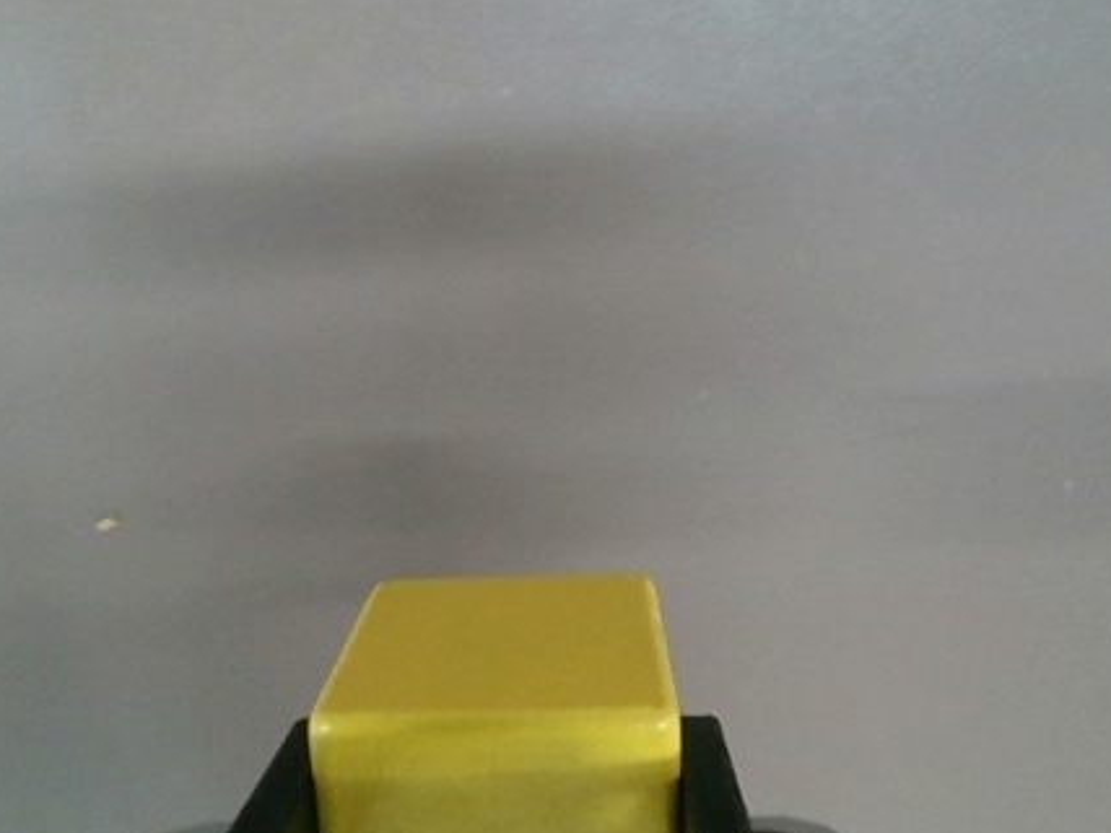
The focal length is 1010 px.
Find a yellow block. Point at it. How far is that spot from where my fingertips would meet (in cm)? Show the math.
Where the fingertips would meet: pixel (505, 764), depth ≈ 16.4 cm
Yellow block: pixel (494, 720), depth ≈ 13.1 cm
Forward = object depth − fingertip depth = 13.1 − 16.4 = -3.3 cm
Right of the fingertips ≈ 0.1 cm
Down from the fingertips ≈ -1.8 cm
Distance = √(forward² + right² + down²) = √((-3.3)² + 0.1² + (-1.8)²) = 3.8 cm
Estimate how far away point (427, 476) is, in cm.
32.8
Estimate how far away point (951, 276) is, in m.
0.298
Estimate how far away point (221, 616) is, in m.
0.349
